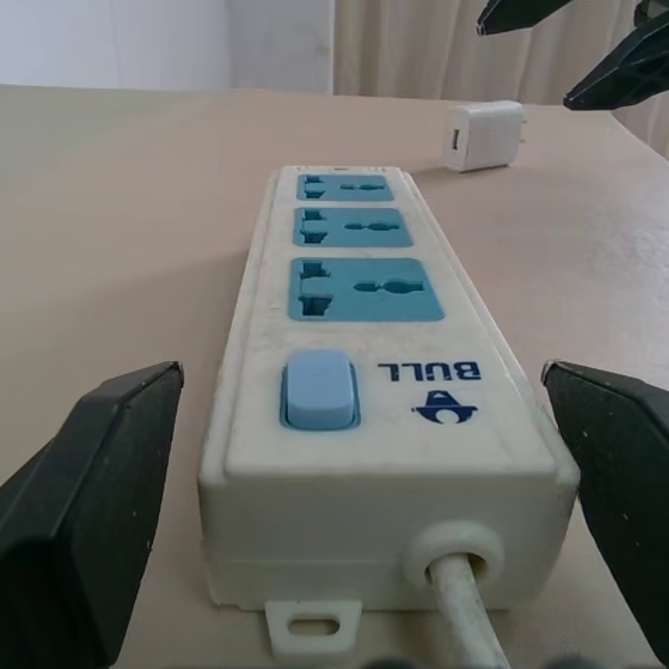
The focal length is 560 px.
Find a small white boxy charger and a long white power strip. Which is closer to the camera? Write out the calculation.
Small white boxy charger: at (485, 134), depth ~ 33.0 cm
Long white power strip: at (384, 408), depth ~ 9.2 cm
Comparison: 9.2 < 33.0
Closer: long white power strip
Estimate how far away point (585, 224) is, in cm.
26.4
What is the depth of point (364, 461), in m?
0.08
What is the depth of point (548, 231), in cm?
25.5
